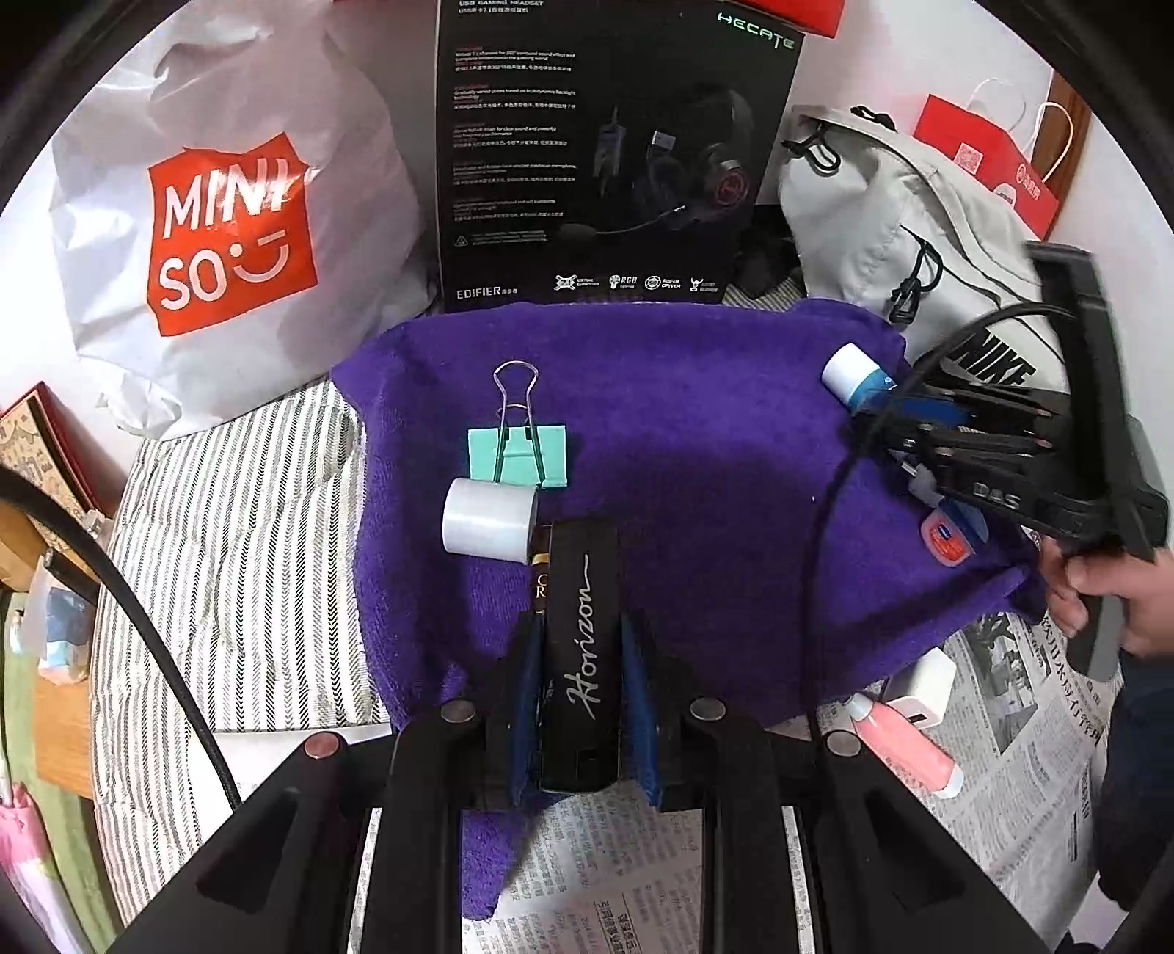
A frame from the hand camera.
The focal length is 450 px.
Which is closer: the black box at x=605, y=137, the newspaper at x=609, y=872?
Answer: The newspaper
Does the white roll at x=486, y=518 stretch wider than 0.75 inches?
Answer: Yes
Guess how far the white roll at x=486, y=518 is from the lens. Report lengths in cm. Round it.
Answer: About 16 centimeters
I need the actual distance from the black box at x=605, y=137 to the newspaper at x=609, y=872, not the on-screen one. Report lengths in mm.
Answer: About 342 millimeters
